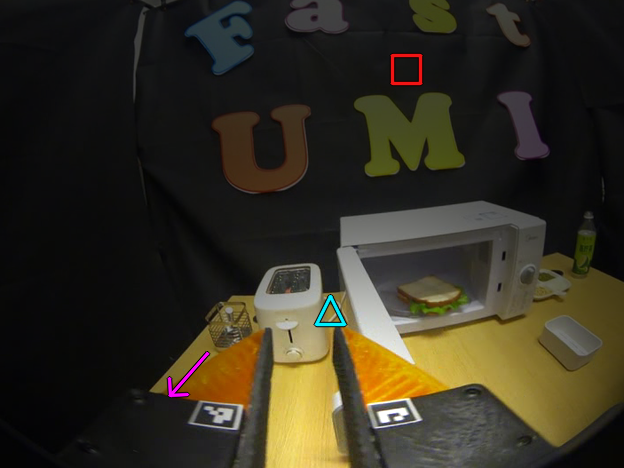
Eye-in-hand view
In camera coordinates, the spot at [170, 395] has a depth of 76 mm.
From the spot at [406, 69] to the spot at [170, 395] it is 1065 mm.
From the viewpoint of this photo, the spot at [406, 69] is 783 mm away.
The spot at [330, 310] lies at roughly 707 mm from the camera.
